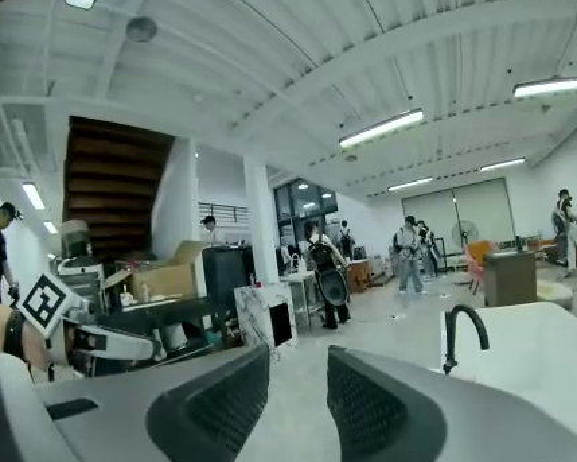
Need depth of the point at (315, 178) from the camera. 13.9 ft
Can you measure the point at (155, 346) to the black faucet at (452, 336)? 2.6 ft
Check if the point at (252, 288) is closer to camera than the black faucet at (452, 336). (yes/no) No
With the point at (155, 346) as zero, what's the depth of the point at (342, 299)? 7.8 ft
From this vantage point, how far off is the point at (136, 204)? 8.7 ft
How far back from the lens is the point at (449, 128)? 9.0 ft
Distance of the point at (324, 340) from the lens? 7.6 ft
dist the point at (252, 288) to the point at (342, 299)? 4.2 ft
